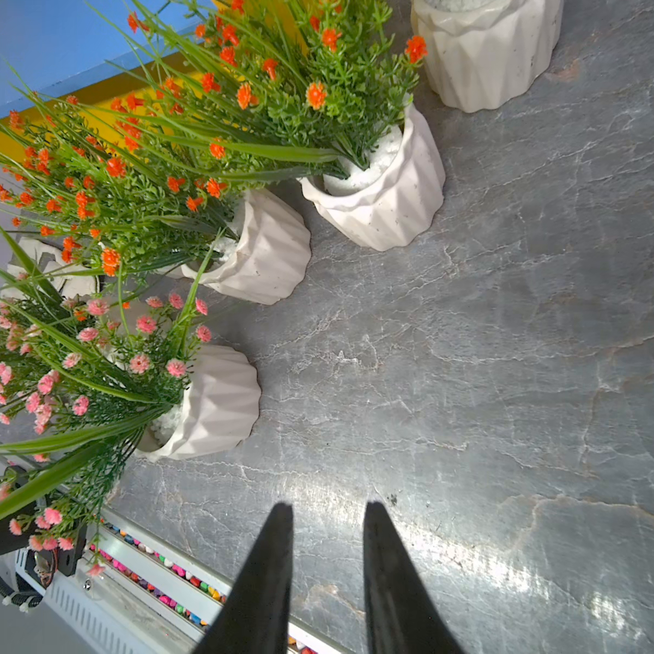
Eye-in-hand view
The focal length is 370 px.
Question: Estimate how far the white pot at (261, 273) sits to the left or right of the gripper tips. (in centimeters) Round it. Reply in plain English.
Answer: I need to move sideways to line up with the white pot at (261, 273), and the move is 5 cm left.

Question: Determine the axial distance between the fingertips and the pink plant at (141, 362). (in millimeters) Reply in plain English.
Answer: Looking down the gripper's axis, the fingertips are behind the pink plant at (141, 362) by 110 mm.

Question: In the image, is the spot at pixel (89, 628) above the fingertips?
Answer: No.

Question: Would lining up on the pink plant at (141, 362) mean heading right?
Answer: No.

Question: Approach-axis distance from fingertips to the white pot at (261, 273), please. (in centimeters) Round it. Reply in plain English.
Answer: The forward distance from the fingertips along the gripper's pointing direction to the white pot at (261, 273) is 21 cm.

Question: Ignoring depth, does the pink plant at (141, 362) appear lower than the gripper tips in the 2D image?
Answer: No.

